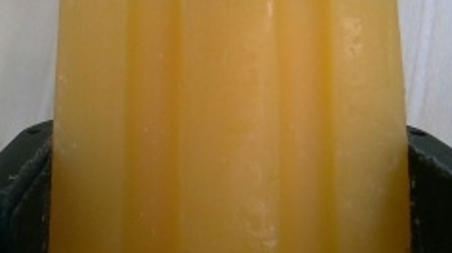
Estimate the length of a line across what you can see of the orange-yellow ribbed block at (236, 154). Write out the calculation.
Actual span ≈ 6.6 cm
Edges: (54, 154), (405, 154)
Apparent span = 405 − 54 = 351 px
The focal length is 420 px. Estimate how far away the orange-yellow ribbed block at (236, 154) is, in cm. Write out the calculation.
Depth = focal length × actual span ÷ apparent span = 420 × 6.6 ÷ 351 = 7.9 cm
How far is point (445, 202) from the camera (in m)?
0.071
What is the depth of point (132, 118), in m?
0.077
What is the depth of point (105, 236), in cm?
7.6
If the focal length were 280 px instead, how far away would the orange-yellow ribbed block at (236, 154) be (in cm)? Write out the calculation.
Depth = focal length × actual span ÷ apparent span = 280 × 6.6 ÷ 351 = 5.3 cm
